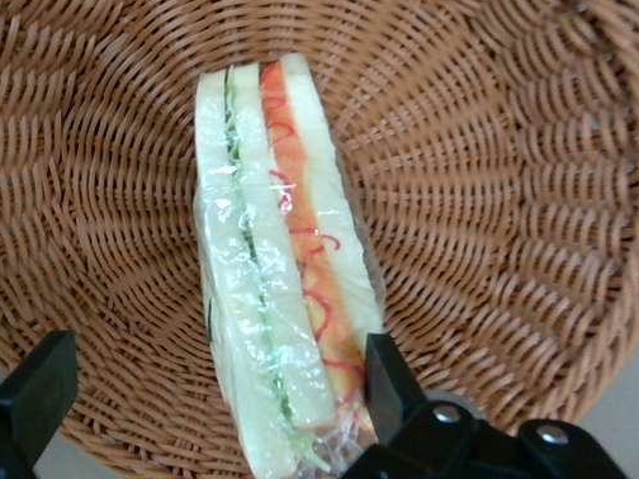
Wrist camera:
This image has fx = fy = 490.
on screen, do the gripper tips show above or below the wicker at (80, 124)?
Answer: below
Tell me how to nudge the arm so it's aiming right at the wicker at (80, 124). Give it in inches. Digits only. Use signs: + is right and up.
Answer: [-3.0, 2.6]
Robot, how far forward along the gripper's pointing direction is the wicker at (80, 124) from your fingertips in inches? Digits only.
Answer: 3.5
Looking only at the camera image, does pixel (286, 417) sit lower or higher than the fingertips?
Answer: lower
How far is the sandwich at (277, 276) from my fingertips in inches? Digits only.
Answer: 1.1
